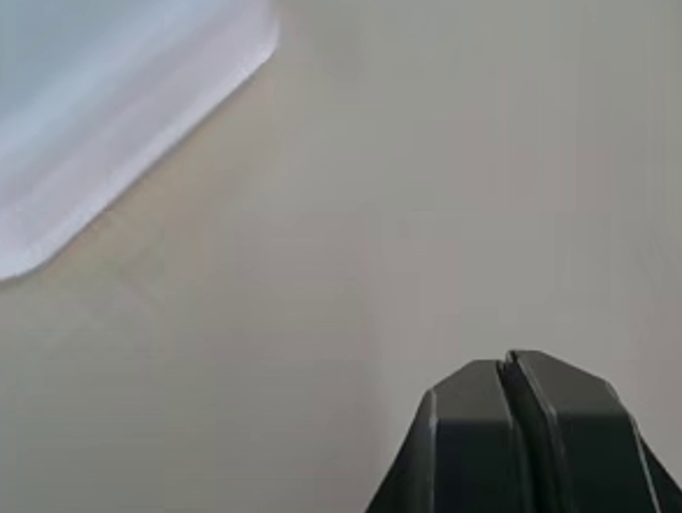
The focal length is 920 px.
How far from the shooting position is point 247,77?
0.513 ft

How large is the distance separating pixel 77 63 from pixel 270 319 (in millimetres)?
43

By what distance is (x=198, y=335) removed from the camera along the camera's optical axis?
0.444 feet

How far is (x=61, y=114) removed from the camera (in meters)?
0.122

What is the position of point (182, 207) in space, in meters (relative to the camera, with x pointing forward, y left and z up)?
(0.148, 0.024, 0.007)

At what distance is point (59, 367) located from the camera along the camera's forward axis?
0.132 m

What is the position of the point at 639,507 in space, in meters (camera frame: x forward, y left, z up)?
(0.063, -0.021, -0.018)

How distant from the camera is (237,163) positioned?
152 millimetres

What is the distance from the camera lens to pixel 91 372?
0.132 m

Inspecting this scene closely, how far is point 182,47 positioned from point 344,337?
0.154ft

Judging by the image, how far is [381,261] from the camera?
5.64 inches

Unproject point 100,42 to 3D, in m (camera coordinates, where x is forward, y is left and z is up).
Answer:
(0.125, 0.031, 0.027)

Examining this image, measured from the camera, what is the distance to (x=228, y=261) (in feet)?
0.468

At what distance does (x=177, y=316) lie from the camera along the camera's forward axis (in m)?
0.137
